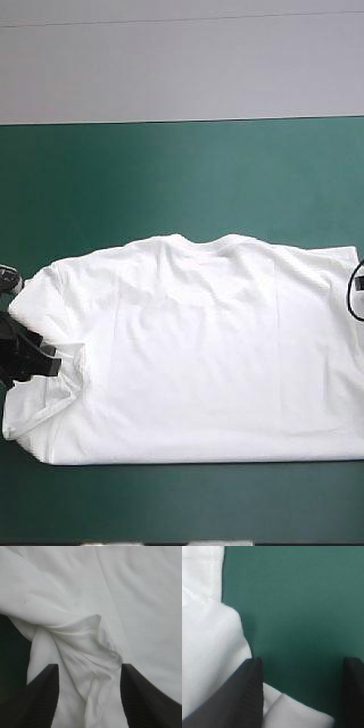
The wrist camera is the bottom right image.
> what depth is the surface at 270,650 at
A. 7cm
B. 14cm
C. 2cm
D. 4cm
B.
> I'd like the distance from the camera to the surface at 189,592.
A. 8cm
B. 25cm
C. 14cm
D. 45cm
C.
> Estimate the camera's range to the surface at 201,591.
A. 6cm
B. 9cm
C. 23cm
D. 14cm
D.
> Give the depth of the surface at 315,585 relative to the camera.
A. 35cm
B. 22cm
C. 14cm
C.
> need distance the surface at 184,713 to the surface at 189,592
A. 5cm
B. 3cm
A.
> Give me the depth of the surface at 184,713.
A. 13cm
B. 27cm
A.
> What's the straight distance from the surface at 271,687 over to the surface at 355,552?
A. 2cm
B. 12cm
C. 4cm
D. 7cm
D.
